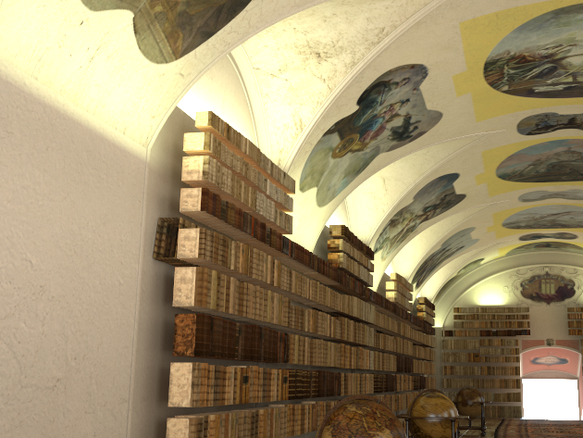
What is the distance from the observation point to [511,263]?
3758 cm

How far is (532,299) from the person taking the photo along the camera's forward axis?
37.0 meters

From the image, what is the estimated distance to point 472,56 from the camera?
14341 millimetres

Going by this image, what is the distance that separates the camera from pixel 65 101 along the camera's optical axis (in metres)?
8.00

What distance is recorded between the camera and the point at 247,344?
37.0 ft

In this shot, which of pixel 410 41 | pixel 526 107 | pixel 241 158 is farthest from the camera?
pixel 526 107

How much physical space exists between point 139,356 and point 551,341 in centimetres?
3028

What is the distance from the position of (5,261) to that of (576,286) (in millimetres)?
33380

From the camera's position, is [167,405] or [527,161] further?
[527,161]

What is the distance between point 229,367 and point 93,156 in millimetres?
3487

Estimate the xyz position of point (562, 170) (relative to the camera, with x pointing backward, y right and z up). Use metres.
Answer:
(-23.09, 7.80, 1.38)

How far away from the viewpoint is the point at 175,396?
957 centimetres

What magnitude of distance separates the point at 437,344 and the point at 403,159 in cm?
1975

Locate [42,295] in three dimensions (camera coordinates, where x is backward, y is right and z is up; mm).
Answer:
(-7583, -2218, -680)

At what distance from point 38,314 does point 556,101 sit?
42.8 ft

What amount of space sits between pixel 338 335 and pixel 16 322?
33.6 feet

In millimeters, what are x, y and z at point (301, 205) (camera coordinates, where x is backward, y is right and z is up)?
(-15513, 188, 265)

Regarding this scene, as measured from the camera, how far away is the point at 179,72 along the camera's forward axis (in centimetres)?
966

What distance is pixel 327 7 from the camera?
1185cm

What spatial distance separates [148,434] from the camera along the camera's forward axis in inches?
386

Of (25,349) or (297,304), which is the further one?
(297,304)

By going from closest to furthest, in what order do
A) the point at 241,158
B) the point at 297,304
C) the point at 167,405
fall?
the point at 167,405, the point at 241,158, the point at 297,304
